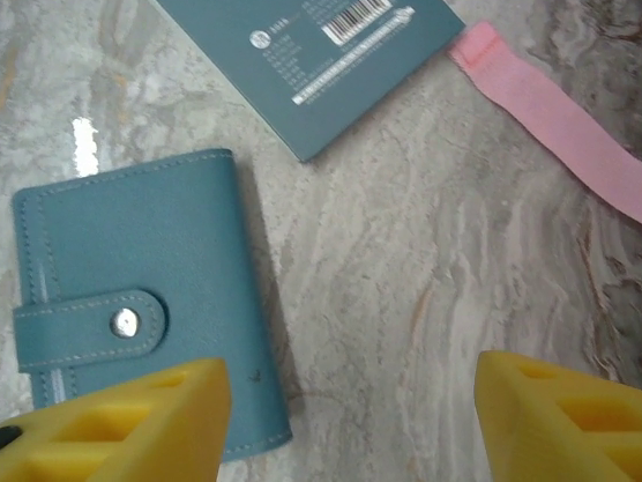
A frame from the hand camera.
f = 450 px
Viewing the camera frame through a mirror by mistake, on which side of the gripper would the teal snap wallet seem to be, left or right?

right

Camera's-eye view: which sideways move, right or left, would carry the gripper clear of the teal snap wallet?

right

